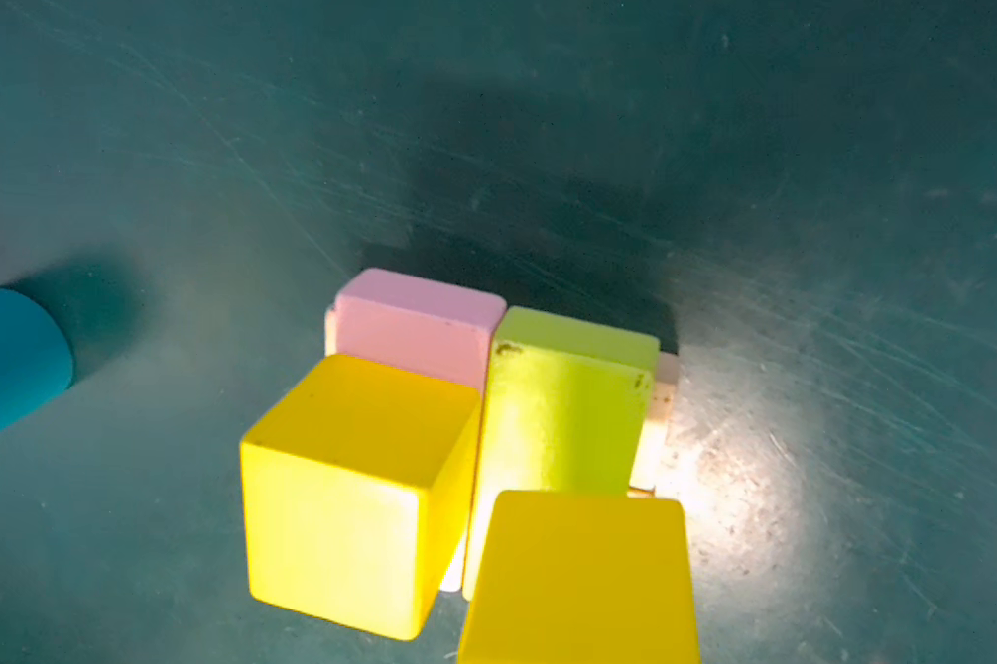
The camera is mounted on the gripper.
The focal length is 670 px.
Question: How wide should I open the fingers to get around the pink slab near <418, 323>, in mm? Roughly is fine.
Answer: approx. 17 millimetres

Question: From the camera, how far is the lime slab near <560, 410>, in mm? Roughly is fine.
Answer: approx. 121 millimetres

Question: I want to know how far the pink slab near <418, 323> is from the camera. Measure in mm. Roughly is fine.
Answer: approx. 121 millimetres

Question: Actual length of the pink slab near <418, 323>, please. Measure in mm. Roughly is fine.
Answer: approx. 30 millimetres

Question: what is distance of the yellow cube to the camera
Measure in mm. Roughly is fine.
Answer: approx. 100 millimetres

